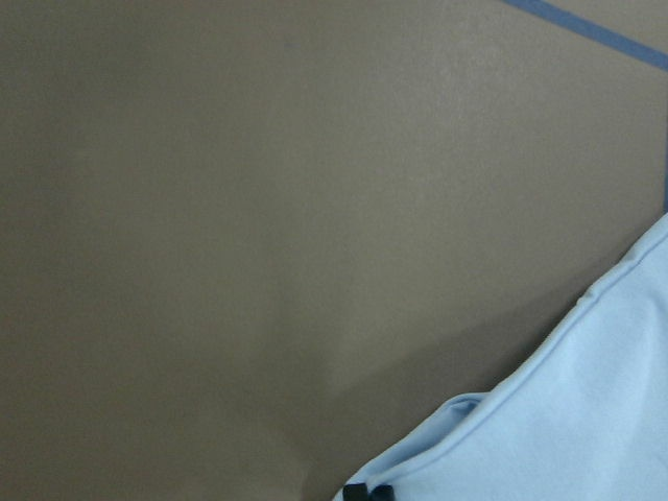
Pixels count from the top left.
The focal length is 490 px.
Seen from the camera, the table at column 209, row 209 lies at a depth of 18.3 centimeters.
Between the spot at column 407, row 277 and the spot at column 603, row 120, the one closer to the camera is the spot at column 407, row 277.
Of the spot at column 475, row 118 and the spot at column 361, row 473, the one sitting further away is the spot at column 475, row 118.
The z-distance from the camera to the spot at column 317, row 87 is 20.3 centimeters.
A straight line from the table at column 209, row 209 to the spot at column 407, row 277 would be 8.3 centimeters long.
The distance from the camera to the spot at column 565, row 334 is 20.8 centimeters.
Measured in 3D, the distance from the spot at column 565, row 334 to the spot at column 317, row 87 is 14.9 centimeters.
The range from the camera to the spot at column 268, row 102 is 19.6 centimeters.
